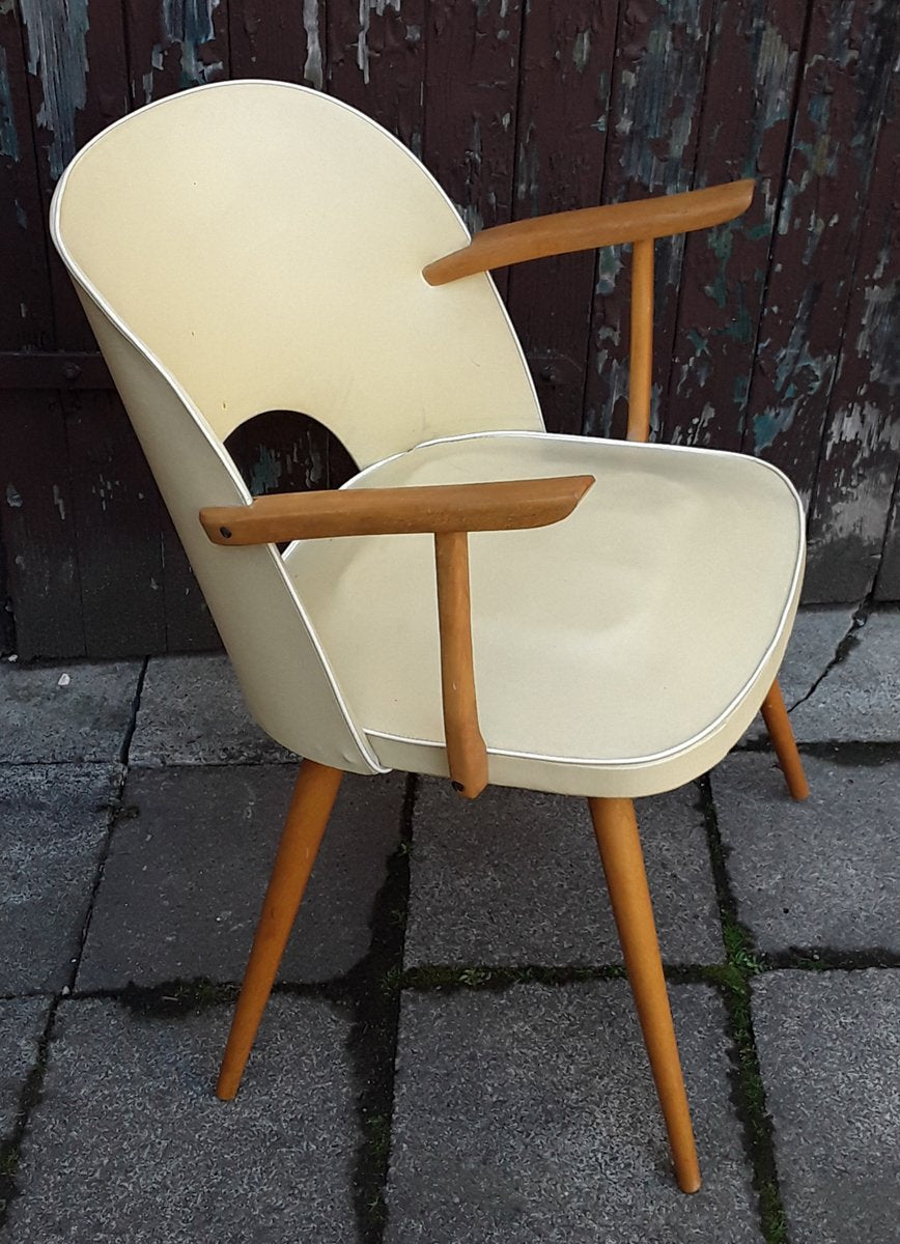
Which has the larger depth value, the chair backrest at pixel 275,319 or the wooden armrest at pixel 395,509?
the chair backrest
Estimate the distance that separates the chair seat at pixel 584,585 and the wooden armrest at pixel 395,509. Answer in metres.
0.258 m
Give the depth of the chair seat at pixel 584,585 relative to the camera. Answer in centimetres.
156.8 cm
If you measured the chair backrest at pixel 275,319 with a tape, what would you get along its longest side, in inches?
22.6 in
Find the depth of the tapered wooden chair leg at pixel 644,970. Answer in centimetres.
150.4 cm
